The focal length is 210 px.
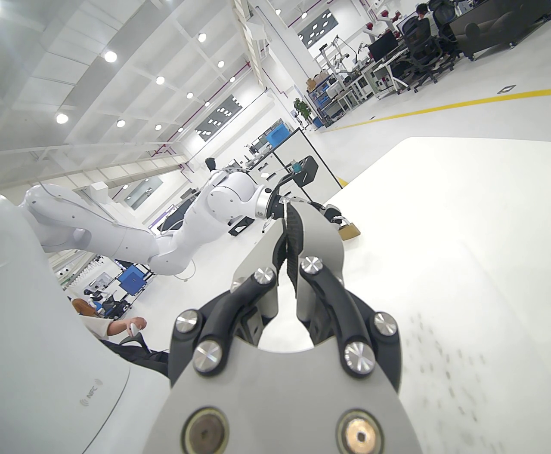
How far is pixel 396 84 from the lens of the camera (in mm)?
4242

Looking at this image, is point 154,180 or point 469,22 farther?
point 154,180

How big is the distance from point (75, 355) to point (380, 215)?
0.597 metres

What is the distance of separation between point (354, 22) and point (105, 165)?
26.782ft

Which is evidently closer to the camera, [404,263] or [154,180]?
[404,263]

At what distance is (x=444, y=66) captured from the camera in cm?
361.1

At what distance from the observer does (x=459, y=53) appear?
139.91 inches

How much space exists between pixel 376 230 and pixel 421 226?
8.6 centimetres

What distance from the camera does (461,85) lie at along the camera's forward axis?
2.536 metres

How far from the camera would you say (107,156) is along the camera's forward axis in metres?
5.083

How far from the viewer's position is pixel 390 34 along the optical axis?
396.3cm

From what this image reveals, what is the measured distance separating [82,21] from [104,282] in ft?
17.281

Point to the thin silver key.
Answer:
(284, 211)

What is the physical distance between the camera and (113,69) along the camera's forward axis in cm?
323.1

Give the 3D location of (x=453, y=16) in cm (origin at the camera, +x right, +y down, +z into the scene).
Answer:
(301.7, -345.5, 308.4)

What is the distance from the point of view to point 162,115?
5.639 meters

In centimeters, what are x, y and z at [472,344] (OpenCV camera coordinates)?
(18.6, 12.2, 18.0)

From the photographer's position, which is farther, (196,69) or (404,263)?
(196,69)
